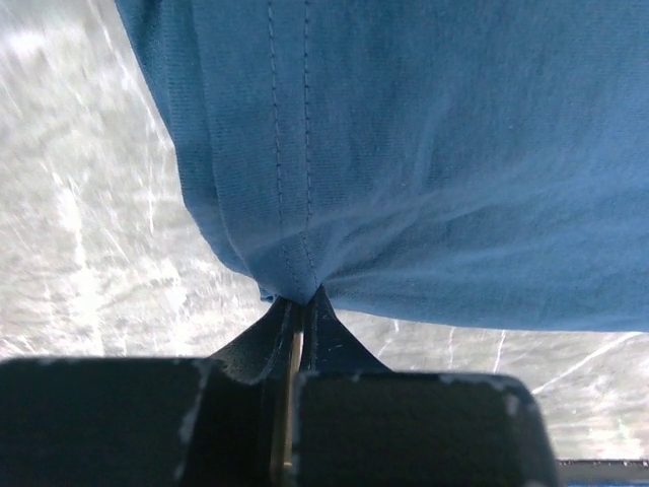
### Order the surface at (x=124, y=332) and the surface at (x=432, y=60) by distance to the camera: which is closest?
surface at (x=432, y=60)

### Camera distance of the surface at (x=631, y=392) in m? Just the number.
0.224

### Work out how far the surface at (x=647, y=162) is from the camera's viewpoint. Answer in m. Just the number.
0.109

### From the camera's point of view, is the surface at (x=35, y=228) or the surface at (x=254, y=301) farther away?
surface at (x=254, y=301)

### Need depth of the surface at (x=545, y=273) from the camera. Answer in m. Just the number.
0.147

